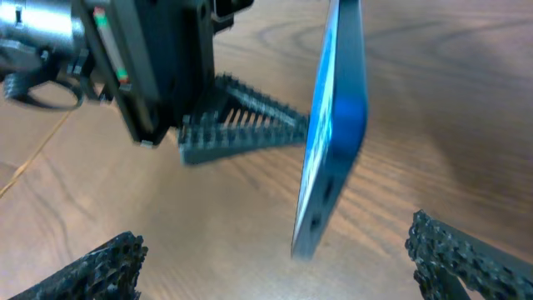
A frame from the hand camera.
> I'd like the distance from the camera to the slim blue-screened smartphone.
approx. 56 millimetres
> left or right for the slim blue-screened smartphone
right
